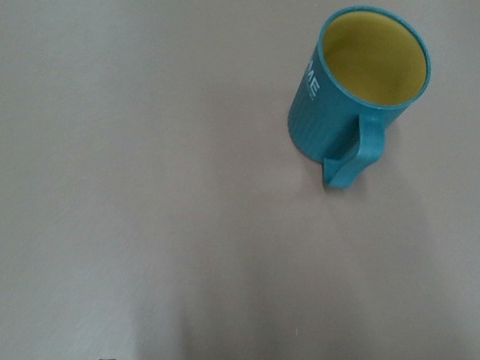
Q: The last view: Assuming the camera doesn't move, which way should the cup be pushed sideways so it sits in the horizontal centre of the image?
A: Left.
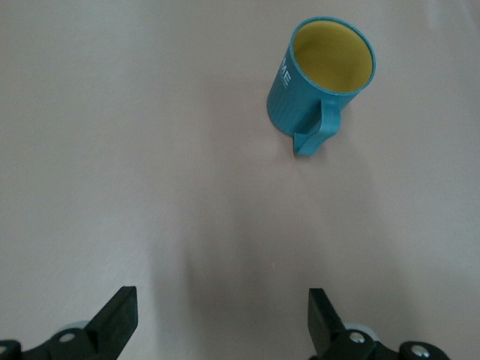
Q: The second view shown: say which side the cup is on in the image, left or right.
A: Right.
